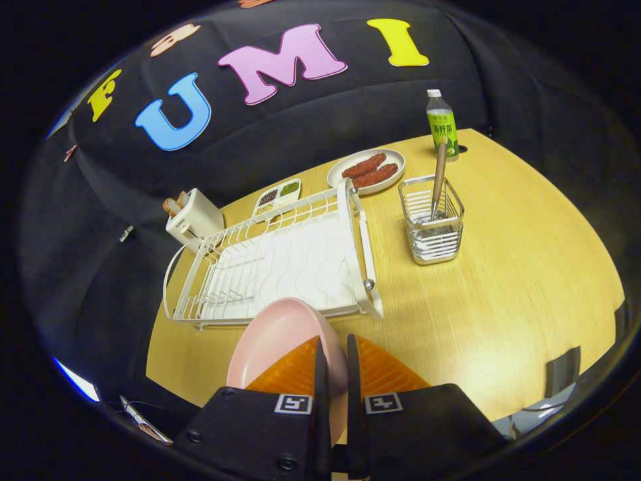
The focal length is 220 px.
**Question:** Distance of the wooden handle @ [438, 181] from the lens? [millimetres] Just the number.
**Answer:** 255

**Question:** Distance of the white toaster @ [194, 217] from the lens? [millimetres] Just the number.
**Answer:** 527

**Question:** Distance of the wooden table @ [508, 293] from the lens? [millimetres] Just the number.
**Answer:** 198

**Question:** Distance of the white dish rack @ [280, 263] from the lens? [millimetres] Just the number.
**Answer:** 435

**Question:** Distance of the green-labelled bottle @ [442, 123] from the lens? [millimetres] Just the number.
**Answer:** 340

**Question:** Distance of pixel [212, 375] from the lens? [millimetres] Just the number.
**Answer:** 315

